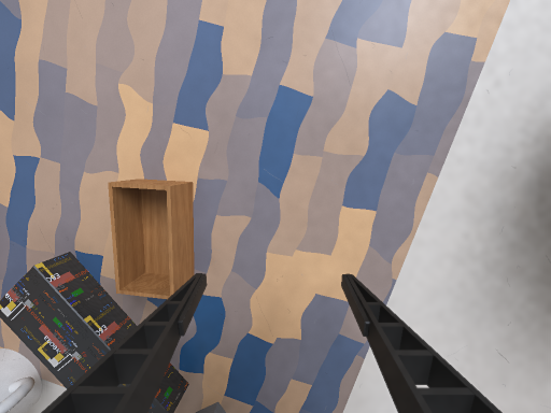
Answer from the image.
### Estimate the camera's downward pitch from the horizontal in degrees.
77

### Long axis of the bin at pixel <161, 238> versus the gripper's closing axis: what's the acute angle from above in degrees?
88

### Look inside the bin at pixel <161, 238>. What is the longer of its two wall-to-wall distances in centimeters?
7.9

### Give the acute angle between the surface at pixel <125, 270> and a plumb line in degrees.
0

